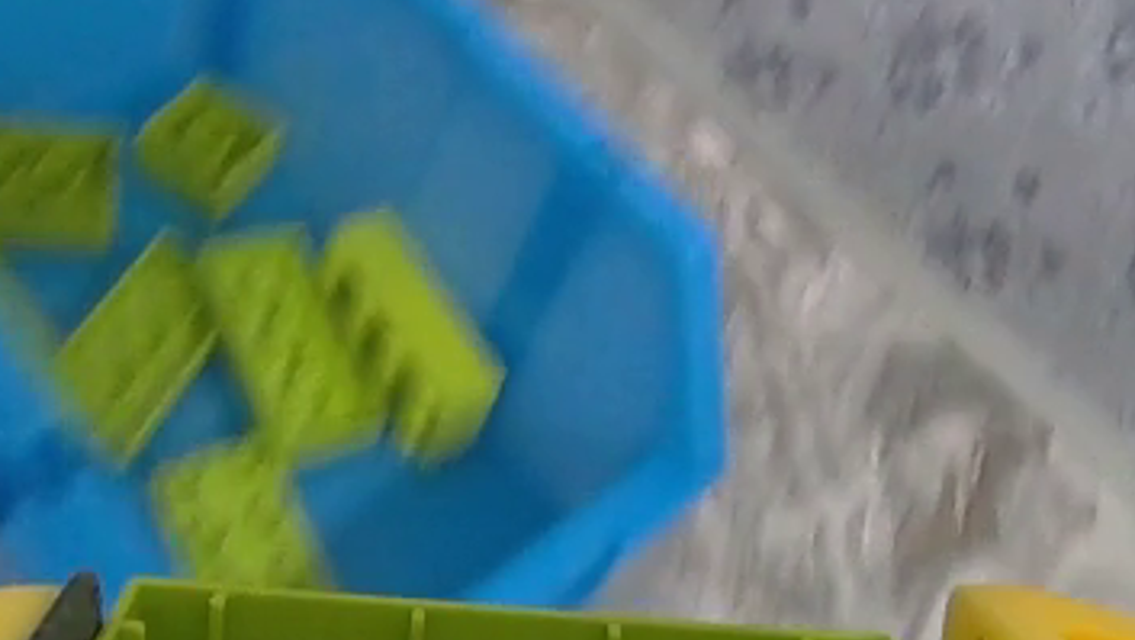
Input: Work out how far the green lego at (432, 371) is from the camera's viewpoint. Give it in millimeters. Digits only.
Output: 338
Input: To grasp the green lego at (432, 371), what opening width is needed (millimeters)? Digits only.
Output: 30
Input: Compute the real length of the green lego at (432, 371). Give it in millimeters. Digits only.
Output: 72
